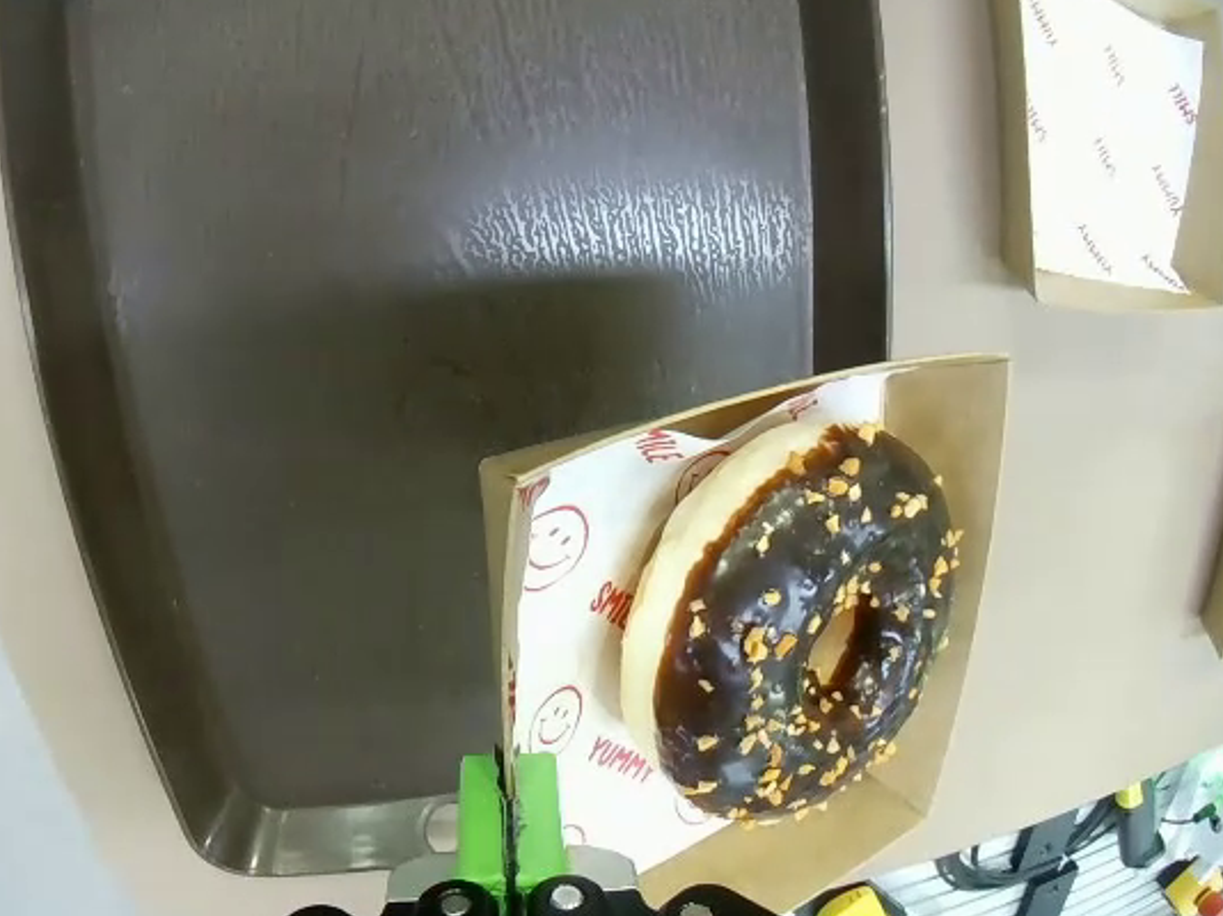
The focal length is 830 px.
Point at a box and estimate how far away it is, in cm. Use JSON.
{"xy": [942, 406], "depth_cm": 17.5}
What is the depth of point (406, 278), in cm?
26.1
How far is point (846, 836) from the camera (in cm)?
21.4
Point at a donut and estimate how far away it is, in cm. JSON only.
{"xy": [791, 612], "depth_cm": 15.4}
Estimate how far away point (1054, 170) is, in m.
0.27
